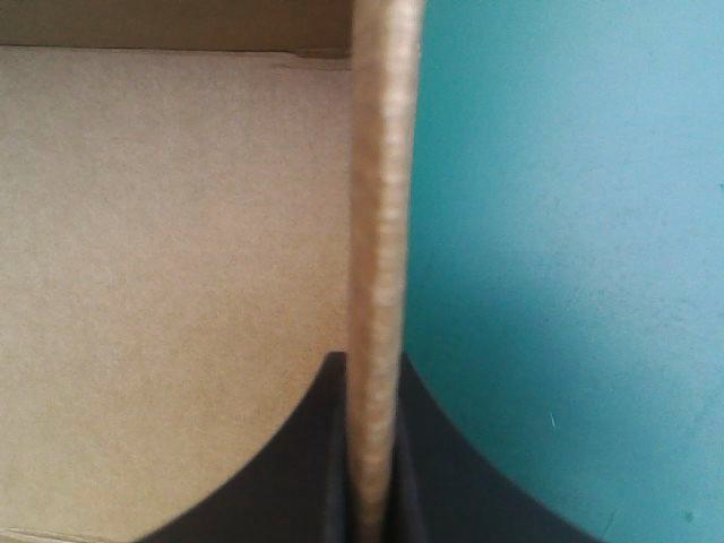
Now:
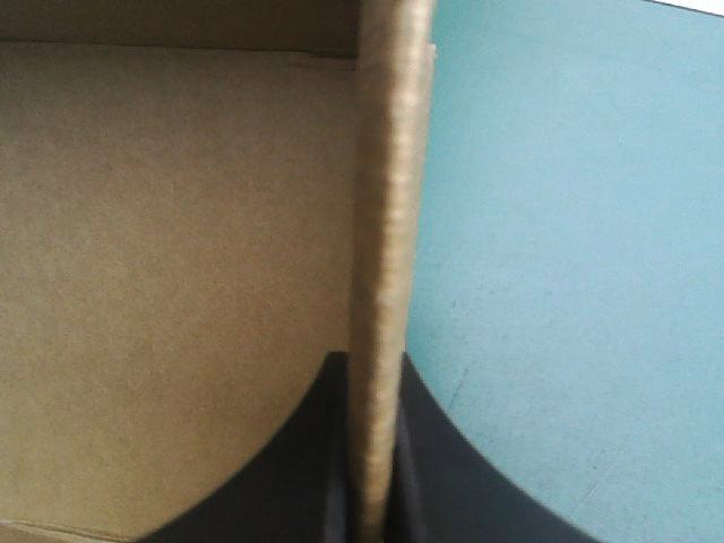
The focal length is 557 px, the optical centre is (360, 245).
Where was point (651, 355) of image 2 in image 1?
[590, 215]
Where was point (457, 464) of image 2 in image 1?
on the gripper
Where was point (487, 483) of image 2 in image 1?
on the gripper
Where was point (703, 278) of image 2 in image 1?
[642, 134]
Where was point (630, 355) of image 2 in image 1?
[571, 219]
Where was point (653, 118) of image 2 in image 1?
out of view
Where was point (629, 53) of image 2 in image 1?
out of view
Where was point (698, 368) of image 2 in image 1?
[637, 219]
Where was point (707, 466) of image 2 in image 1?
[647, 307]
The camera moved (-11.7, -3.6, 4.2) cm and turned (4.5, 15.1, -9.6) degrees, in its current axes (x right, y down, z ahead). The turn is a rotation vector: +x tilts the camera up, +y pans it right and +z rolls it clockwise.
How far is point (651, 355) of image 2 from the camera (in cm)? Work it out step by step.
Same point in image 1: (590, 215)
Lens distortion: small
Without the rotation = (590, 215) rotated by (-4.5, -15.1, 9.6) degrees = (431, 284)
Shift in x = 431 - 651 = -220 px
Pixels from centre = 431 - 360 = 71 px
Depth = (focal length · move right - pixels from centre · move ahead) / shift = (557 · (-11.7) - 71 · 4.2) / (-220) = (-6516.9 - 298.2) / (-220) = -6815.1 / (-220) = 31.0 cm
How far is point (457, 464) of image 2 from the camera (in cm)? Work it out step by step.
Same point in image 1: it moves with the camera, so can't triangulate
Depth ≈ 7.8 cm
